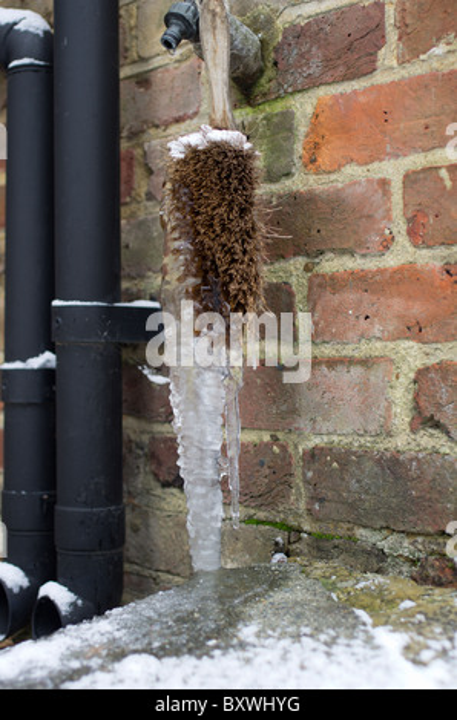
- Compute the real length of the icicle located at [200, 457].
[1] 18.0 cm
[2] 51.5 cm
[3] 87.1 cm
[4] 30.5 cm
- [1] 18.0 cm
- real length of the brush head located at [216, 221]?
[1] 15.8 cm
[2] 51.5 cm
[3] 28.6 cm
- [1] 15.8 cm
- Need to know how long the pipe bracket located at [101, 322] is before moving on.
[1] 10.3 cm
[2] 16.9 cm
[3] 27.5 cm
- [1] 10.3 cm
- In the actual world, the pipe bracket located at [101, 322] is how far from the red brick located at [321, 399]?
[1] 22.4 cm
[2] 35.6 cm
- [1] 22.4 cm
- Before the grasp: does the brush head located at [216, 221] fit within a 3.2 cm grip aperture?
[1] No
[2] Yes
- [1] No
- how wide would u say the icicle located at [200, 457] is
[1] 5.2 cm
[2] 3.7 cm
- [2] 3.7 cm
